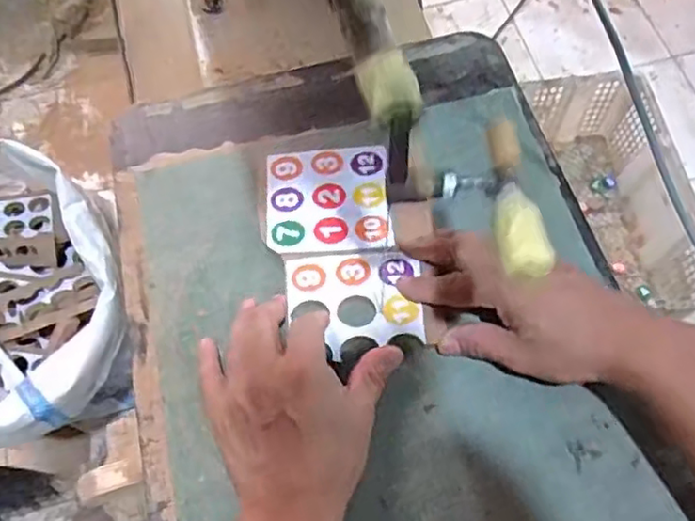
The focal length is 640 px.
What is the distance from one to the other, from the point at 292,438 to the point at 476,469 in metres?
0.131

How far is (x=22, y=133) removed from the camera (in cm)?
137.5

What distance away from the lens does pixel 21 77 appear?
1.439 meters

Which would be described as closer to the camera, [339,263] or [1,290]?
[339,263]

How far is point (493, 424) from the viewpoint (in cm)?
43.7

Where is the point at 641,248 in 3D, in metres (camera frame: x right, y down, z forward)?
(0.557, -0.022, 1.230)

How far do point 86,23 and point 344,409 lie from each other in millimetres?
1359

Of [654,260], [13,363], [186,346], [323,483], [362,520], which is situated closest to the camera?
[323,483]

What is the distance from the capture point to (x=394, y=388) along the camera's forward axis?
458 mm

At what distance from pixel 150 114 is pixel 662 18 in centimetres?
138.7

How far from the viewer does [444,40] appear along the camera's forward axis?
1.995 feet

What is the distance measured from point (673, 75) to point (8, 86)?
1487 mm

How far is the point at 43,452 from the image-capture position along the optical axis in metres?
1.078

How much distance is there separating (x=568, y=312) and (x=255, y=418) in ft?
0.669

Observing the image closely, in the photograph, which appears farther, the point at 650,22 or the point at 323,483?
the point at 650,22

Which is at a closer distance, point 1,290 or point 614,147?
point 1,290

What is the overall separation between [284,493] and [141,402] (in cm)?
14.3

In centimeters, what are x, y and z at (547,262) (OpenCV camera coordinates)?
(8.6, 0.1, 27.8)

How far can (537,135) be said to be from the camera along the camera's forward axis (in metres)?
0.556

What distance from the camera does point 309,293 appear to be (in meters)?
0.475

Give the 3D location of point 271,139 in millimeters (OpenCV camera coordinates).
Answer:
(-66, -105, 558)

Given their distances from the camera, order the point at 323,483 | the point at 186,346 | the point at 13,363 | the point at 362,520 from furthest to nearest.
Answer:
the point at 13,363 → the point at 186,346 → the point at 362,520 → the point at 323,483

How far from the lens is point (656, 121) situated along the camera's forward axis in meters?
1.185
